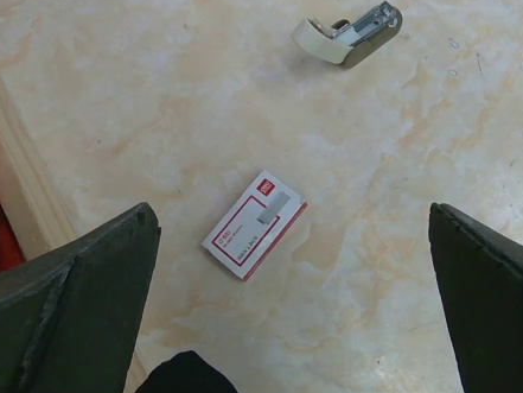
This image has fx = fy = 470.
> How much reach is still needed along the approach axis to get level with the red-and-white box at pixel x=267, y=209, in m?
Approx. 0.096 m.
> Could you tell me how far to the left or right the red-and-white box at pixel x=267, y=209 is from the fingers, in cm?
1.8 cm left, roughly.
